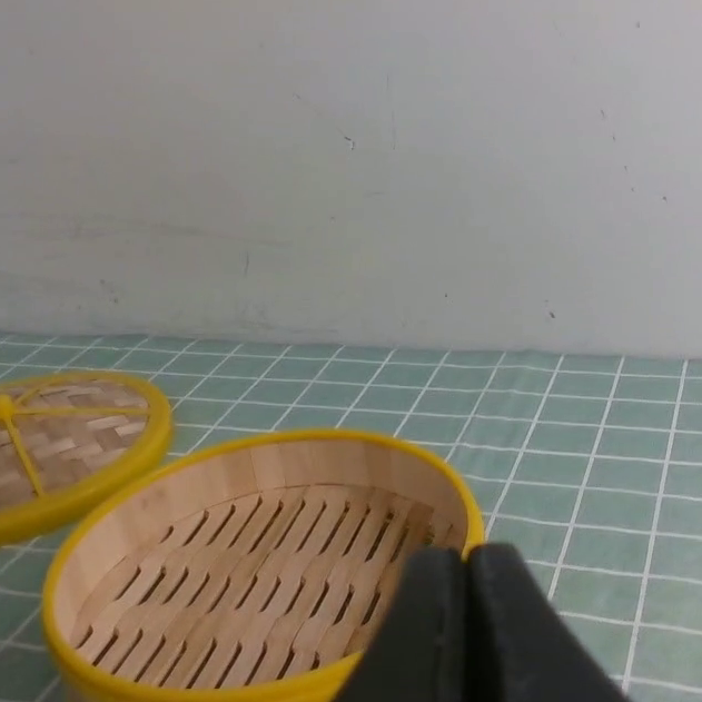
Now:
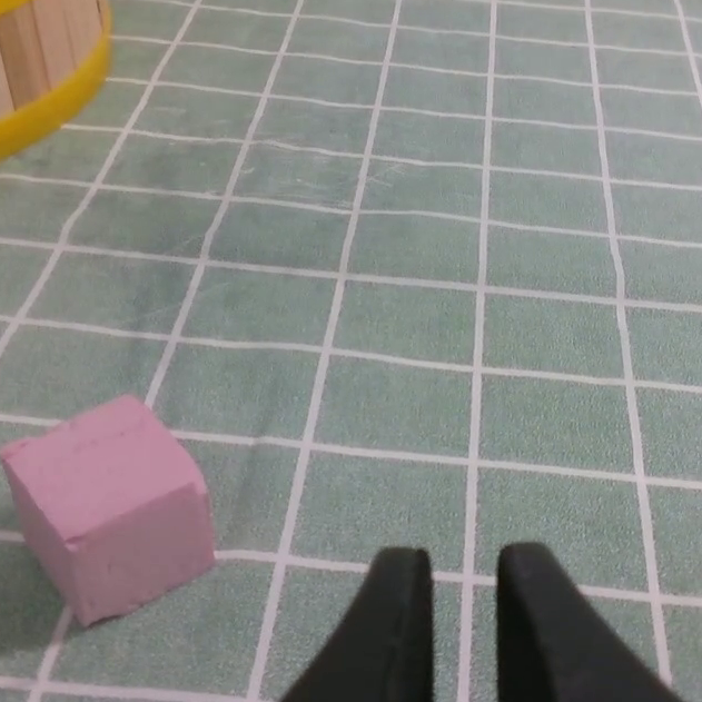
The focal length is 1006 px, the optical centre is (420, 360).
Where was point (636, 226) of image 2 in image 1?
out of view
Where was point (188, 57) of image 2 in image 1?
hidden
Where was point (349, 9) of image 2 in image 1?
[694, 566]
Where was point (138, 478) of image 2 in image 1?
out of view
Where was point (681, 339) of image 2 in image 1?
out of view
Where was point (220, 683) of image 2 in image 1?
out of view
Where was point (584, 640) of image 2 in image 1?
on the gripper
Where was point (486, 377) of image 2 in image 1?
out of view
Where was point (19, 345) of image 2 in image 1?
out of view
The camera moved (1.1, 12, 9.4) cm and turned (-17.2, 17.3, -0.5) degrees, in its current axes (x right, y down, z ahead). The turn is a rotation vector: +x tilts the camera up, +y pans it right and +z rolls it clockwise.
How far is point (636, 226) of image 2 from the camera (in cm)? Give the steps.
In image 1: out of view, so can't triangulate
Depth ≈ 39.5 cm
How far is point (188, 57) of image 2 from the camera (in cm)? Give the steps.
In image 1: hidden, so can't triangulate
Depth ≈ 47.6 cm
